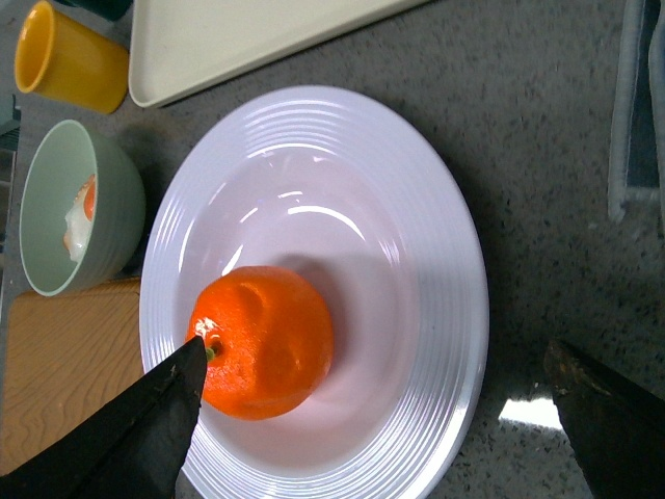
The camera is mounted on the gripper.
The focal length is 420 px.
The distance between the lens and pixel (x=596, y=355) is 15.2 cm.
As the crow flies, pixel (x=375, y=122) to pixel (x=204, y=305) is 11.3 cm.
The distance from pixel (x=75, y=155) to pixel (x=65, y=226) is 6.3 cm.
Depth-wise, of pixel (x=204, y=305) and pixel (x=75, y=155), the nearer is pixel (x=204, y=305).
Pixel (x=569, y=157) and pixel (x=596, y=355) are 7.7 cm apart.
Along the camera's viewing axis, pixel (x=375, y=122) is 17.9 cm out.
